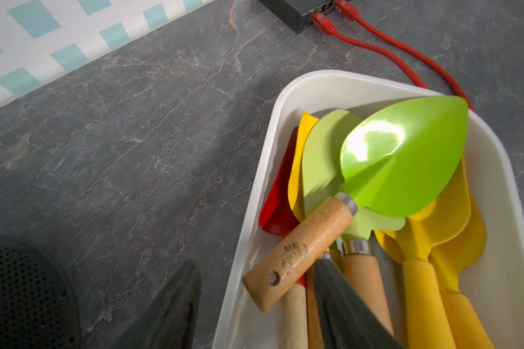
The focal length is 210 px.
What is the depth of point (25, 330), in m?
0.149
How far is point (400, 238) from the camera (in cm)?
16.4
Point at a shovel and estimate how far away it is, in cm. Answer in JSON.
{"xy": [402, 151], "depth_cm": 16.2}
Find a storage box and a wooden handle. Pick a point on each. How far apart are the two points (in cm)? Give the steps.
Storage box: pixel (499, 283), depth ≈ 13.5 cm
Wooden handle: pixel (271, 278), depth ≈ 13.0 cm
Offset across the image ≈ 14.6 cm
Depth offset = 13.5 − 13.0 = 0.5 cm
Straight-line distance = √(offset across the image² + depth offset²) = √(14.6² + 0.5²) = 14.6 cm
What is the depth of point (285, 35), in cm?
28.2
